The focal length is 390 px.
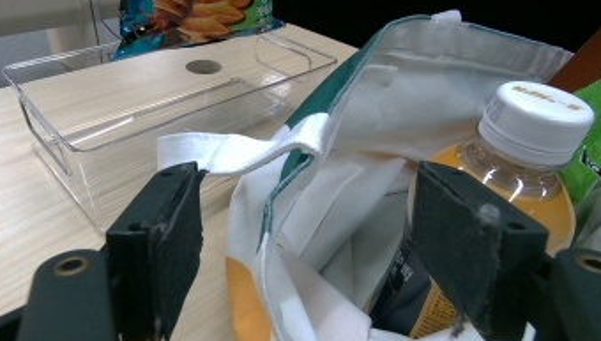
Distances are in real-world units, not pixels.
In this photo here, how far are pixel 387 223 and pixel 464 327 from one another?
0.145 m

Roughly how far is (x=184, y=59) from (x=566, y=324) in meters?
0.542

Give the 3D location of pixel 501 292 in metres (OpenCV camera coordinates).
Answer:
(0.037, 0.023, 0.074)

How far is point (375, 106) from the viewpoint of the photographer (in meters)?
0.293

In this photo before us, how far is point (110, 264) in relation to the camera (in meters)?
0.065

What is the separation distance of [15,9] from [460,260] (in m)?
1.667

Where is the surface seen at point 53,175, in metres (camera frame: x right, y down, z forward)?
(-0.208, 0.005, 0.310)

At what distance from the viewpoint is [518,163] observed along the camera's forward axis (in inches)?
5.33

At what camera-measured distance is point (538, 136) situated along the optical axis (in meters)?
0.127

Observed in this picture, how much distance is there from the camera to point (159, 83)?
46.3 cm

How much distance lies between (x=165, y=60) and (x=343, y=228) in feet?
1.217

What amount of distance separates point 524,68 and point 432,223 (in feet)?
0.905

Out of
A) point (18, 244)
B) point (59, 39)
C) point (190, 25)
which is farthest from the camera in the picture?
point (59, 39)

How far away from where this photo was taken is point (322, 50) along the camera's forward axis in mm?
613

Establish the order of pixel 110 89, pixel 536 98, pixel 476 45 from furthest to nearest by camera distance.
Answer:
pixel 110 89, pixel 476 45, pixel 536 98

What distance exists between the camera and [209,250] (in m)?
0.274

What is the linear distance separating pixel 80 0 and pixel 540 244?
5.717ft

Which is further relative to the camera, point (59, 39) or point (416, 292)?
point (59, 39)

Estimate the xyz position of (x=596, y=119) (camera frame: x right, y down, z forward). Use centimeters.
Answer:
(14.1, -2.5, 19.0)

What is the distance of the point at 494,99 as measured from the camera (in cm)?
13.9

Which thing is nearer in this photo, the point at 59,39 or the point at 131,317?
the point at 131,317

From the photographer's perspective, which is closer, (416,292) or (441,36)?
(416,292)

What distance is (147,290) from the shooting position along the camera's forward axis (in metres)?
0.067
